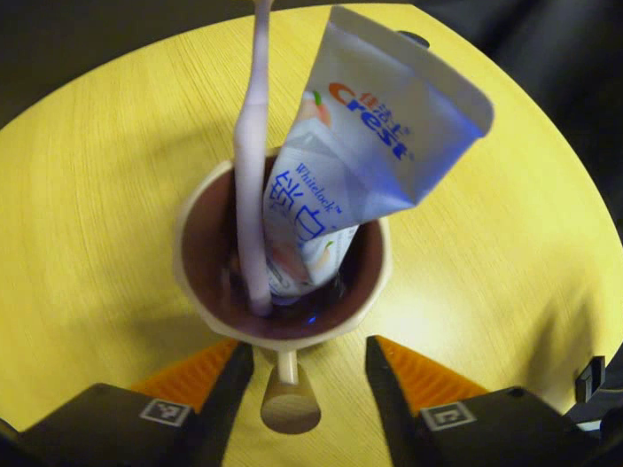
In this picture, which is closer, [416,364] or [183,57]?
[416,364]

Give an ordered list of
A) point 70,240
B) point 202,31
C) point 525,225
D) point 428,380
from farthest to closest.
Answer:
point 202,31 → point 525,225 → point 70,240 → point 428,380

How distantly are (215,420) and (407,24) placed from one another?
482mm

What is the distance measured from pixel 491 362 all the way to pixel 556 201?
0.20 m

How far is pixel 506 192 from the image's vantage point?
22.1 centimetres

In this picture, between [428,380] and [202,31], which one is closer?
[428,380]

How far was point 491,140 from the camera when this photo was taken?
0.764ft

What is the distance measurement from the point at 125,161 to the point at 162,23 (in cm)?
20.4

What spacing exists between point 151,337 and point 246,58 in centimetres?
30.9

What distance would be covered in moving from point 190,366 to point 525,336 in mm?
268

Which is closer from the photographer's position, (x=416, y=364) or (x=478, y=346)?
(x=416, y=364)

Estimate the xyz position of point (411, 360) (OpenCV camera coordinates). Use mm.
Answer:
(43, 63, 107)

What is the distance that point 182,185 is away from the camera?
202 mm

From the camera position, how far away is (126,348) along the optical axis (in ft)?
0.54

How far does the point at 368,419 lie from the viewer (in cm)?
17.0

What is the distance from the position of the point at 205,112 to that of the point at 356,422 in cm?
31.7

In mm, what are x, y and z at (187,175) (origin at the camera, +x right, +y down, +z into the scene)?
(-98, -50, 204)

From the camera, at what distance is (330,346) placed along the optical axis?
184mm

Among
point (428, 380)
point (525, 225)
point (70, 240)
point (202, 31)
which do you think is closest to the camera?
point (428, 380)

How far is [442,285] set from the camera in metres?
0.20

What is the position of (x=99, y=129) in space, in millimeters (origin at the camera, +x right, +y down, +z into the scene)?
(-211, -112, 205)

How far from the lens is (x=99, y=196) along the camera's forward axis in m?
0.19

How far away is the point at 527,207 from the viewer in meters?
0.22
